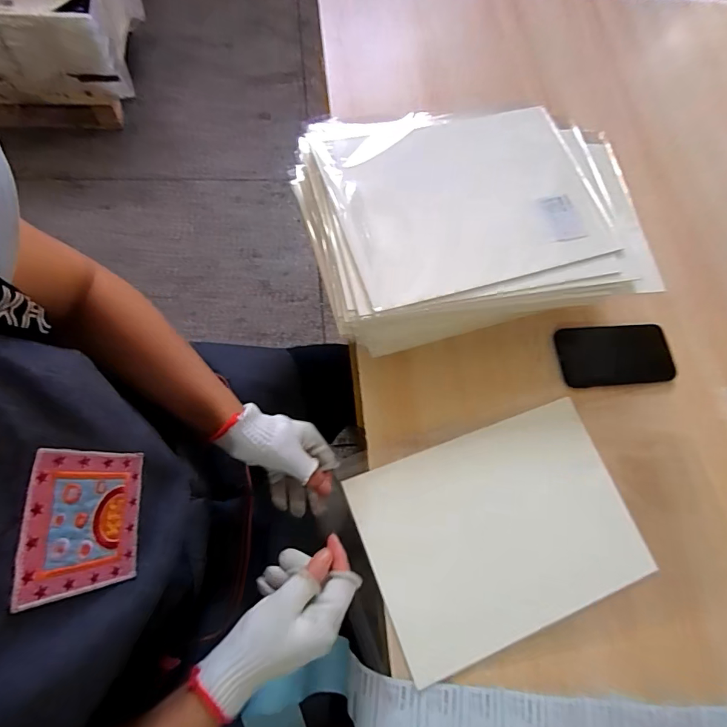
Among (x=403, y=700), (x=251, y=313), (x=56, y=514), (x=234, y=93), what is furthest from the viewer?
(x=234, y=93)

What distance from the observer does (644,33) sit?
0.709m

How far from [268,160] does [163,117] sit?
0.375 m

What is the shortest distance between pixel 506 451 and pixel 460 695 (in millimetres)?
248

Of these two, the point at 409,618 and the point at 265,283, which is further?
the point at 265,283

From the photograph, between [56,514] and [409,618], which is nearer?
[56,514]

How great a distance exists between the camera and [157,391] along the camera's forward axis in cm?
40.5

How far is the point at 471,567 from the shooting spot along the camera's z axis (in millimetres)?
465

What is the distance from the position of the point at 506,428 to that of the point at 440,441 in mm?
80

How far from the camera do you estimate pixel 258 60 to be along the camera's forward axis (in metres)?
1.618

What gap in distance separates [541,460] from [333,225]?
1.146 feet

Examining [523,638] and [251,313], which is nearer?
[523,638]

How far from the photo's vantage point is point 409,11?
0.728 metres

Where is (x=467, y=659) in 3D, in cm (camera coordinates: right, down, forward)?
(10.2, 29.3, 41.8)

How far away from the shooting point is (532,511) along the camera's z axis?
48.9cm

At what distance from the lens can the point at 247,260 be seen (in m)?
1.397

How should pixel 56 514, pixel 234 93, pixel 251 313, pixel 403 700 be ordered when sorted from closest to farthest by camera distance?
pixel 56 514, pixel 403 700, pixel 251 313, pixel 234 93

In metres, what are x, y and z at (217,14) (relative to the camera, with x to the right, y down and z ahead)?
(-0.534, -1.261, 1.599)

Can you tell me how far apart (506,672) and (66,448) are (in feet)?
1.436

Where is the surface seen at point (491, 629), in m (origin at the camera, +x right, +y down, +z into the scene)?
(0.130, 0.272, 0.435)

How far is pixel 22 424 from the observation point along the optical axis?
8.33 inches

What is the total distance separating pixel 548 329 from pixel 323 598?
40.4cm

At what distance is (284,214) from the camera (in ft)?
4.731
